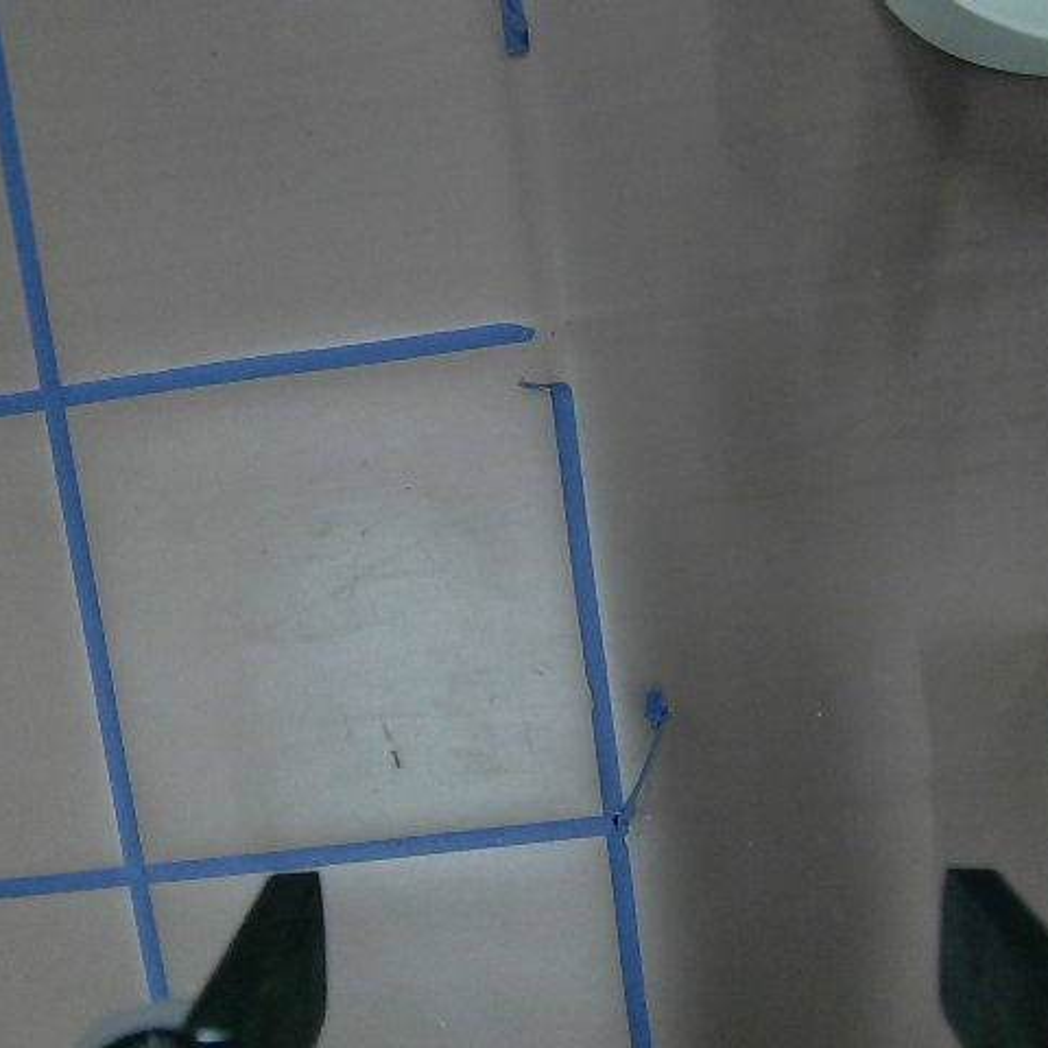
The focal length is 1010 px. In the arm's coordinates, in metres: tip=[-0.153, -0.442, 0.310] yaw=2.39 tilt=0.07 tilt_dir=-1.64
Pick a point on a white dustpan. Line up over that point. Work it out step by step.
White dustpan: at (990, 33)
Spot straight below the gripper: (623, 608)
Error right in the image ≈ 0.156 m
Error up in the image ≈ 0.246 m
Image right, in the arm's axes = (cos(yaw), sin(yaw)) = (cos(2.39), sin(2.39)) = (-0.731, 0.683)
Image up, in the arm's axes = (-sin(yaw), cos(yaw)) = (-0.683, -0.731)
Move = error right * image right + error up * image up = 0.156 * (-0.731, 0.683) + 0.246 * (-0.683, -0.731) = (-0.282, -0.073) m
New position = tip + move = (-0.153, -0.442) + (-0.282, -0.073) = (-0.435, -0.515) m
Distance to move = sqrt((-0.282)^2 + (-0.073)^2) = 0.291 m
Lined up already (within 0.02 m)? 0.291 >= 0.02, so no
